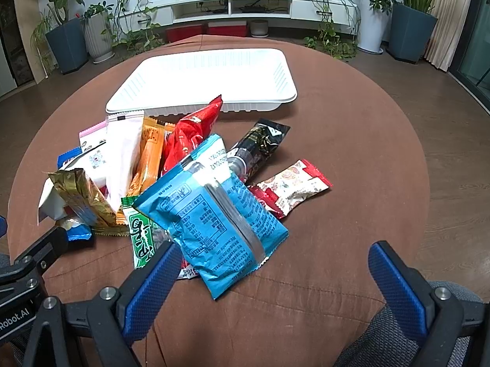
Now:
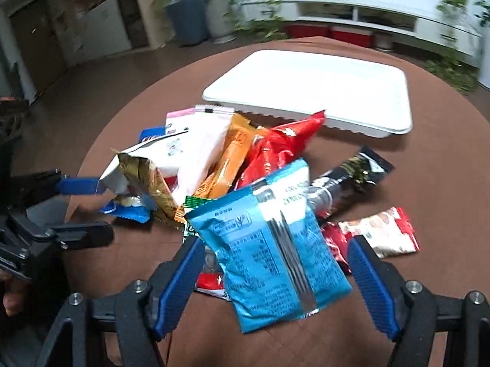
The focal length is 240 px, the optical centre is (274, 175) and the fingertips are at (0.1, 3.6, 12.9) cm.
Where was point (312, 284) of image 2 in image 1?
[255, 230]
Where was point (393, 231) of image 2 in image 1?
[305, 178]
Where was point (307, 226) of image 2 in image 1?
[234, 184]
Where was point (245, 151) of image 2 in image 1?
[161, 146]
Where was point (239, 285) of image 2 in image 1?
[197, 250]
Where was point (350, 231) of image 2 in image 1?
[269, 187]
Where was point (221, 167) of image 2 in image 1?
[144, 165]
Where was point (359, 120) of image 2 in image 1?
[250, 99]
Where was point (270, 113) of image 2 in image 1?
[170, 112]
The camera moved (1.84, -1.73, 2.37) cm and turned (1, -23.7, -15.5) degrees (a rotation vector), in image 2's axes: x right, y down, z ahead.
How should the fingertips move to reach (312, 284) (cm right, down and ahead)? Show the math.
Same point in image 1: (255, 230)
Lens distortion: too large to triangulate
Estimated depth ≈ 12.2 cm
Right of the camera ≈ 2.1 cm
Down from the camera ≈ 6.0 cm
From the fingertips = (right, down, depth) − fingertips = (2.1, 6.0, 12.2) − (0.1, 3.6, 12.9) = (2.0, 2.4, -0.7) cm
Is that point where the fingertips would close? no
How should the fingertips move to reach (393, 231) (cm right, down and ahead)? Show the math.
Same point in image 1: (305, 178)
Lens distortion: too large to triangulate
Estimated depth ≈ 15.6 cm
Right of the camera ≈ 8.7 cm
Down from the camera ≈ 4.0 cm
From the fingertips = (right, down, depth) − fingertips = (8.7, 4.0, 15.6) − (0.1, 3.6, 12.9) = (8.6, 0.4, 2.7) cm
Is that point where the fingertips would close? no
